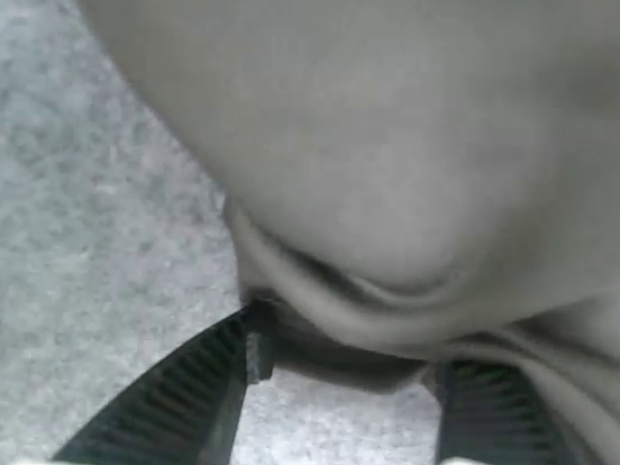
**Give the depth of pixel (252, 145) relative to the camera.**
roughly 9.7 centimetres

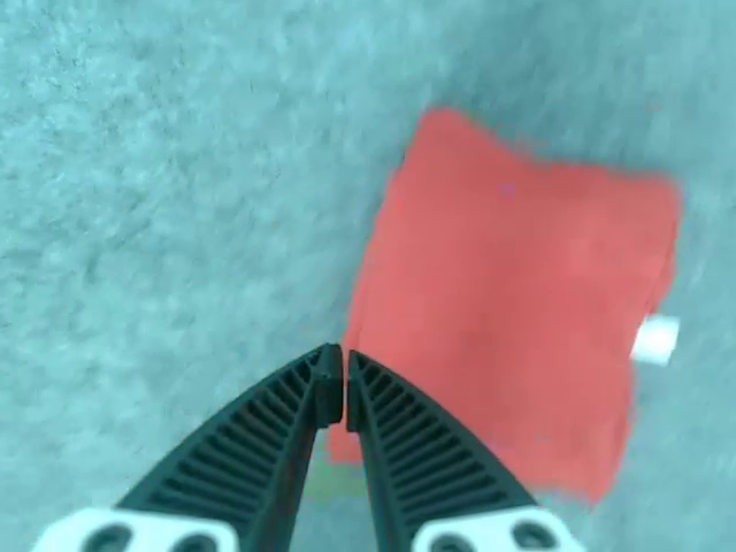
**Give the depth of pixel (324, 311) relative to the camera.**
roughly 26.4 centimetres

